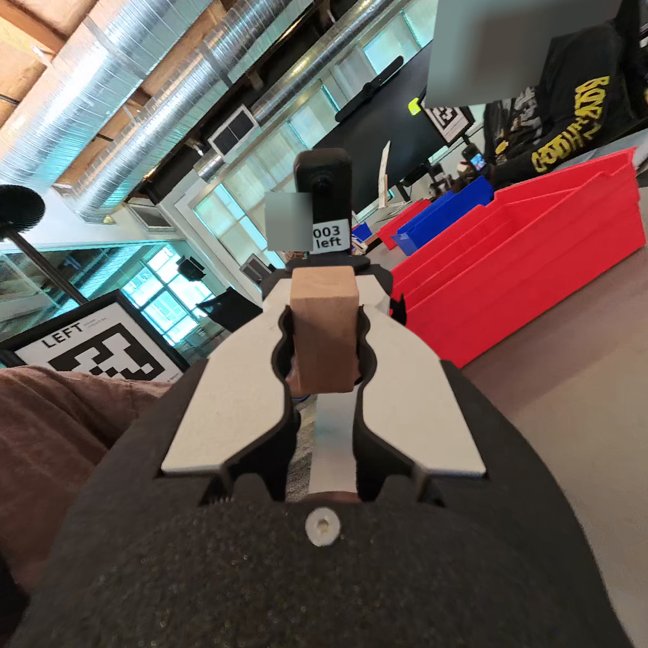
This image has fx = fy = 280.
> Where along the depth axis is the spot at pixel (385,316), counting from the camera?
0.12 m.
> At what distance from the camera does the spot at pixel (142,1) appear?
2.01 m.
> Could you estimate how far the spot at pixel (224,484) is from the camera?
0.06 m.
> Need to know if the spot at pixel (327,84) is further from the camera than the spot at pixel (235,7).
Yes.
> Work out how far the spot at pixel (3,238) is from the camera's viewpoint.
1.41 m.
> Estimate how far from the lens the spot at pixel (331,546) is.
0.05 m.
